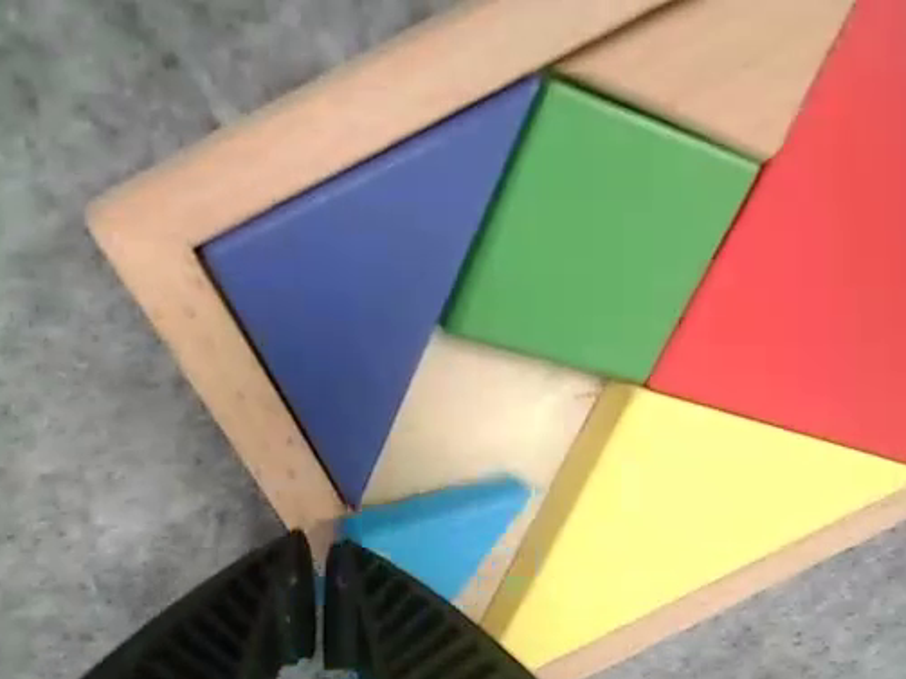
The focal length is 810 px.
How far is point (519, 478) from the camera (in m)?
0.147
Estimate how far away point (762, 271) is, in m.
0.132
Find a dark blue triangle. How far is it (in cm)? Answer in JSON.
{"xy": [346, 307], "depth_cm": 11.8}
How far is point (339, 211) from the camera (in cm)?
11.1
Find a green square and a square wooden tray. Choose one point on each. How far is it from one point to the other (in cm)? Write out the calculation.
Green square: at (597, 236), depth ≈ 12.1 cm
Square wooden tray: at (238, 162), depth ≈ 10.5 cm
Offset across the image ≈ 5.1 cm
Depth offset = 12.1 - 10.5 = 1.6 cm
Distance = sqrt(offset across the image^2 + depth offset^2) = sqrt(5.1^2 + 1.6^2) = 5.3 cm
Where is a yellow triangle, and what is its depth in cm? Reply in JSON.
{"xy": [687, 523], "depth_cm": 15.4}
